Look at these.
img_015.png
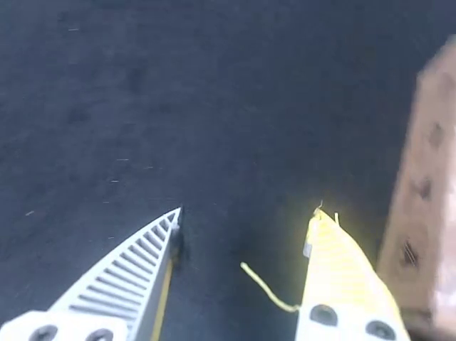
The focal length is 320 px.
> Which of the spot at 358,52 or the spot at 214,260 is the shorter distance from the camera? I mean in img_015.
spot at 214,260
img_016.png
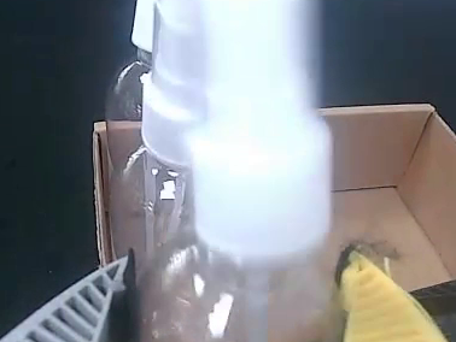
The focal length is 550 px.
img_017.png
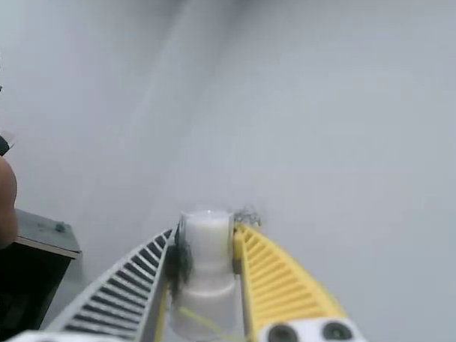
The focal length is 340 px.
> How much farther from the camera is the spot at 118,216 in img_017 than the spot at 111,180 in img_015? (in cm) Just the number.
118.2
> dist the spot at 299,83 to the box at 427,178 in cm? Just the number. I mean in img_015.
9.9
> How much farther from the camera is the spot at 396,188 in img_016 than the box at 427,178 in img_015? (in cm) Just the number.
12.6
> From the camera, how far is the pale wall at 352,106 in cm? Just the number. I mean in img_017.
72.9
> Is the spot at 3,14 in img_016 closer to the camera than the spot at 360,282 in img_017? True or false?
True.
